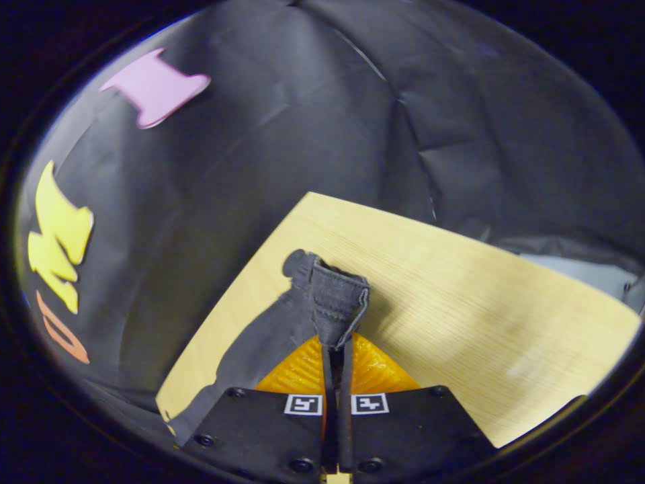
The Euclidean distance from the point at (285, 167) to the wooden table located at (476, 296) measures 16.1 inches.
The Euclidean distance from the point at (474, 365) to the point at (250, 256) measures 17.4 inches.
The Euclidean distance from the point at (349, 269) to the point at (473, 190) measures 26.9 inches.
